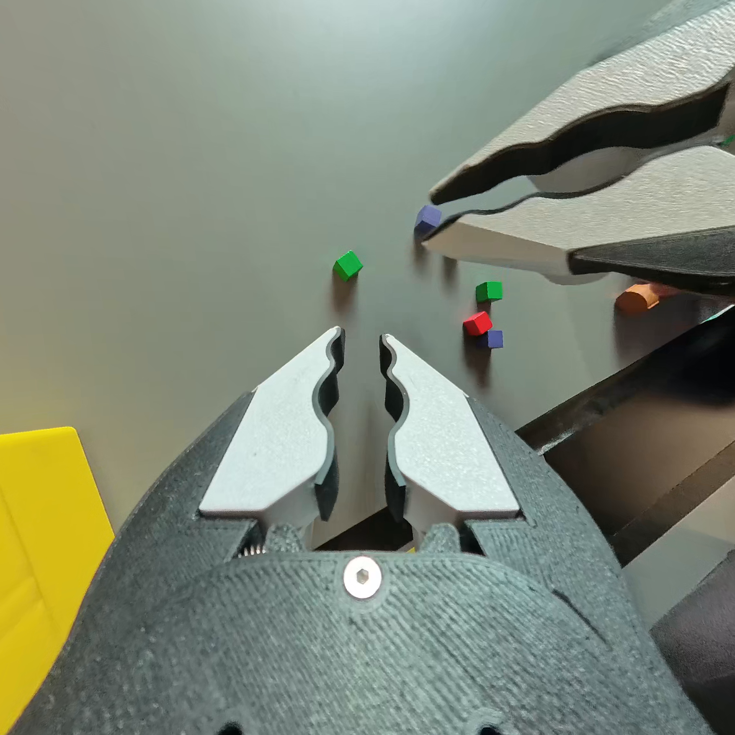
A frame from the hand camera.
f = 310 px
| range delta pixel (x=33, y=404) minus pixel (x=17, y=629) | 50 millimetres |
| distant one of pixel (x=165, y=340), pixel (x=347, y=98) | pixel (x=347, y=98) |
| pixel (x=275, y=621) depth value | 45 millimetres |
| pixel (x=26, y=504) observed depth | 90 millimetres |
| viewer distance to pixel (x=683, y=12) | 91 millimetres |
